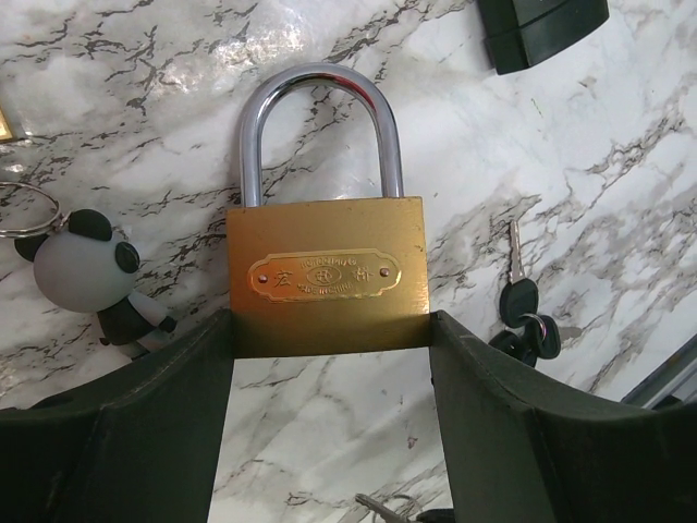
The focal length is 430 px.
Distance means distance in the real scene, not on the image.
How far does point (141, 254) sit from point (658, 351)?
40.2 centimetres

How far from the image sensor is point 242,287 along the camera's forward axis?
0.438ft

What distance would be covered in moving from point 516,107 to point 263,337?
0.169m

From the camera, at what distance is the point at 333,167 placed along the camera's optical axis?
6.82 inches

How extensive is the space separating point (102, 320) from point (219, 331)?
0.042 meters

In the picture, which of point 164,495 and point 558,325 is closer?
point 164,495

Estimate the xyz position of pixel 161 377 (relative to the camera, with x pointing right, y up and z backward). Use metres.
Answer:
(-0.040, -0.023, -0.088)

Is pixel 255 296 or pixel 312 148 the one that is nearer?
pixel 255 296

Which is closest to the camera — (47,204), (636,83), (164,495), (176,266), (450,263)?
(164,495)

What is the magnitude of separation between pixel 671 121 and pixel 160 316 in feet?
1.079

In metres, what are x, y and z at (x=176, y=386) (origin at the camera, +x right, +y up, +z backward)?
(-0.038, -0.026, -0.093)

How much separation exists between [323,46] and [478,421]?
139mm

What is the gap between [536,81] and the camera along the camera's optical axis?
0.214 metres

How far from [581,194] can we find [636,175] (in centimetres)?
5.7

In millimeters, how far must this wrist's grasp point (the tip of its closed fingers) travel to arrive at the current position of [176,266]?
60

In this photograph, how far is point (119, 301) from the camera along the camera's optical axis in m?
0.133

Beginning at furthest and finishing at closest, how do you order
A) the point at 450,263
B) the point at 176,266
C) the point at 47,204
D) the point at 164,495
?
the point at 450,263 → the point at 176,266 → the point at 47,204 → the point at 164,495

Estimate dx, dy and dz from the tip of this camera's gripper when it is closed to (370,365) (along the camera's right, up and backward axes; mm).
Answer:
(16, -30, -61)

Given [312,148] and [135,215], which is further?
[312,148]

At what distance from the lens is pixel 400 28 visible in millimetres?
171

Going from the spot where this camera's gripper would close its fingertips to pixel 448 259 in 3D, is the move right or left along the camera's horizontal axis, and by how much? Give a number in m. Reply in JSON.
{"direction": "right", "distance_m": 0.055}

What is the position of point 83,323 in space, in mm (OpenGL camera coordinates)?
(-91, -19, -144)

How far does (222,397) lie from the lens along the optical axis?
12.5 centimetres

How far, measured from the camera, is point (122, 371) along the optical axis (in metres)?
0.093

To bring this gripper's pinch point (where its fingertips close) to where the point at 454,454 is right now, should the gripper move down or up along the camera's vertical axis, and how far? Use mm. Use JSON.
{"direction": "down", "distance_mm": 30}

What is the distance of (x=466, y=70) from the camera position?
0.629ft

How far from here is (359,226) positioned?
135 millimetres
